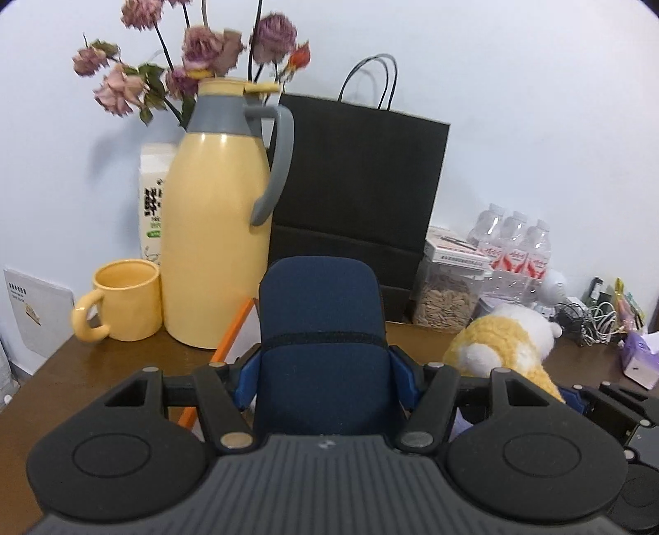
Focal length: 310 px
(1) How much distance separates the camera from the point at x=79, y=386? Measure in centimeters. Use a full sentence.
Solution: The distance between the lens and the point at x=79, y=386 is 23.6 centimetres.
(2) Guess how far the desk near x=82, y=371 is from the lens. Measure in centimeters. Use a full sentence.
Solution: The range from the camera to the desk near x=82, y=371 is 25.6 centimetres.
(3) The navy pouch near x=321, y=329 or the yellow thermos near x=214, y=231, farther from camera? Use a full sentence.
Solution: Ranking the navy pouch near x=321, y=329 and the yellow thermos near x=214, y=231 by depth, the farther comes out as the yellow thermos.
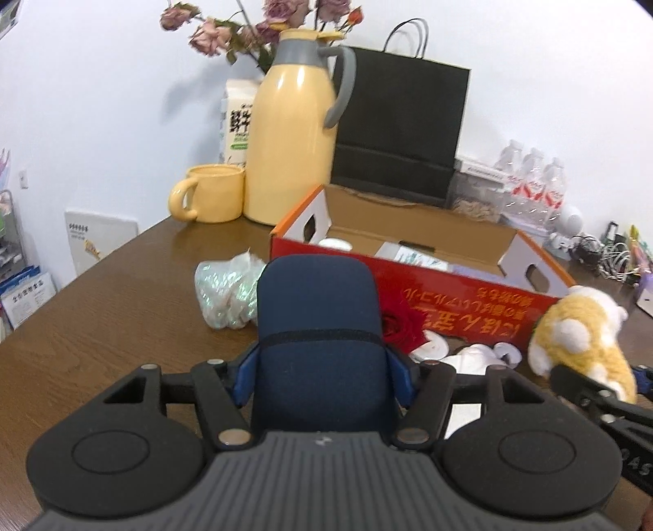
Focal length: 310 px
(4) How much distance separates the camera from the navy pouch near x=320, y=339? Measure in centimeters. Use a full sentence.
Solution: The distance between the lens and the navy pouch near x=320, y=339 is 12.8 centimetres.
(5) Guess how far the white lids near x=436, y=347 is from the lens. Measure in centimeters. Use a full sentence.
Solution: The range from the camera to the white lids near x=436, y=347 is 24.4 centimetres.
(6) The point at x=356, y=401 or the yellow flask near x=294, y=138, farther from camera? Use a full sentence.
Solution: Ranking the point at x=356, y=401 and the yellow flask near x=294, y=138 by depth, the farther comes out as the yellow flask near x=294, y=138.
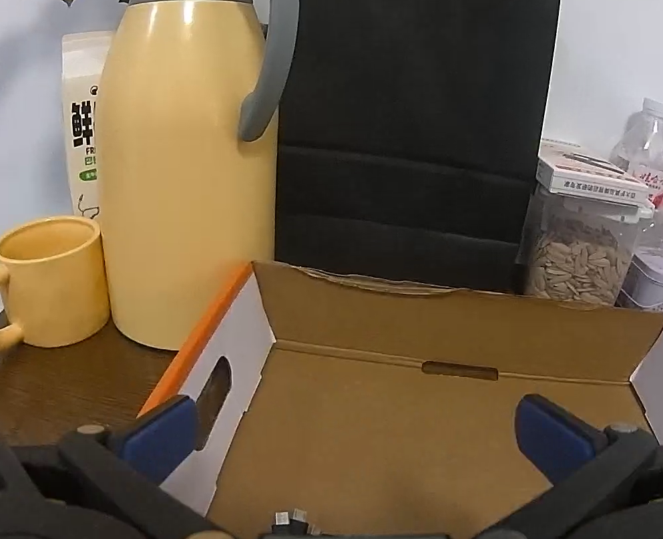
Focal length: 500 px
(7) How much distance separates the camera from the cardboard box near x=448, y=336? Measure in centimeters. Use a full sentence.
Solution: The distance between the lens and the cardboard box near x=448, y=336 is 35.5 centimetres.
(8) Guess how far the point at x=195, y=1 is from the lens. Measure in centimeters. Use a full sentence.
Solution: The range from the camera to the point at x=195, y=1 is 28.3 centimetres.
(9) The point at x=438, y=448 or the point at x=252, y=303, farther from camera? Use a full sentence.
Solution: Ranking the point at x=438, y=448 and the point at x=252, y=303 by depth, the farther comes out as the point at x=252, y=303.
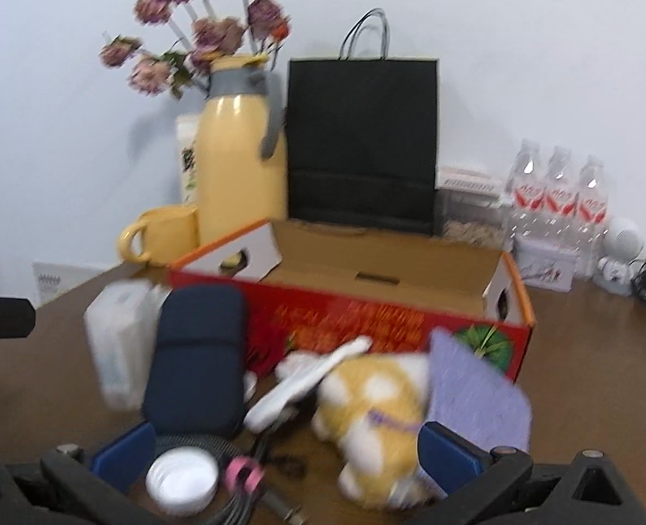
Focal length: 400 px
(10) How much distance separates the camera from the point at x=229, y=339? Measure in centimeters. Use a full sentence.
Solution: The distance between the lens and the point at x=229, y=339 is 29.0 centimetres.
(11) Guess how far the point at x=207, y=430 is from the lens. Measure in centimeters. Use a full sentence.
Solution: The range from the camera to the point at x=207, y=430 is 23.3 centimetres.
(12) The purple cloth near x=476, y=392 or the white cap near x=182, y=479, farther from camera? Use a full sentence.
Solution: Ranking the purple cloth near x=476, y=392 and the white cap near x=182, y=479 by depth, the farther comes out as the purple cloth.
